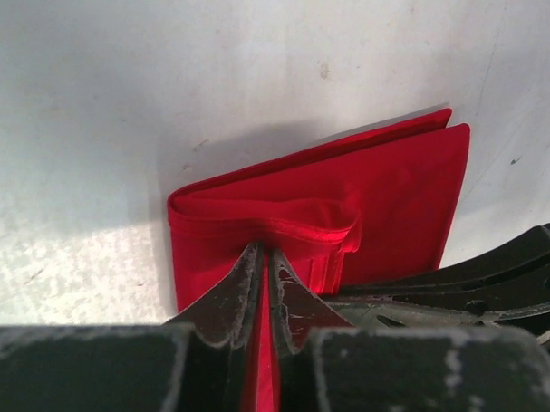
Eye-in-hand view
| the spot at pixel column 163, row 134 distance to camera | 5.0 in |
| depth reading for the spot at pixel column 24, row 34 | 3.7 in |
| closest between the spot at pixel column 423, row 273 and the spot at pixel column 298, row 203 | the spot at pixel column 298, row 203 |
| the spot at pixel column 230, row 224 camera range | 5.5 in |
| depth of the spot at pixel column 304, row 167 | 6.3 in |
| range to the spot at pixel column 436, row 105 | 7.8 in |
